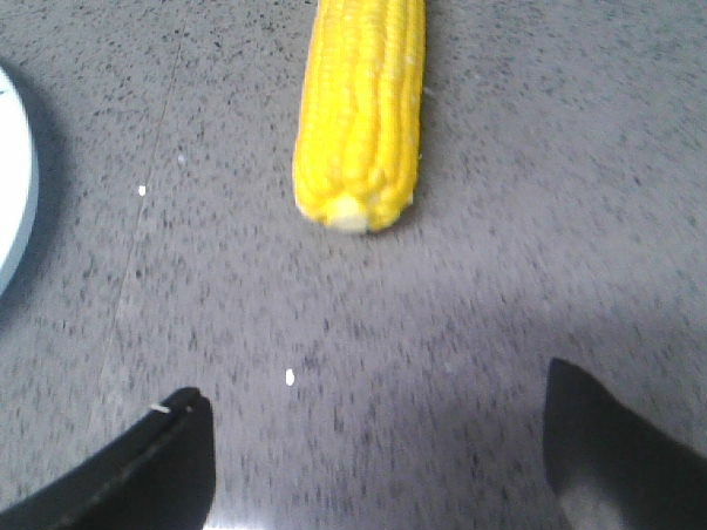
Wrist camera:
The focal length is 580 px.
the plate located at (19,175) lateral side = left
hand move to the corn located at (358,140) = 1cm to the left, 4cm up, 11cm forward
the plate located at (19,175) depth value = 25cm
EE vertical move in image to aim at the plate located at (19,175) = up
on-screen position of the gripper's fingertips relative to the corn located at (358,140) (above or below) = below
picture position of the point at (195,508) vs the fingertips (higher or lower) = lower
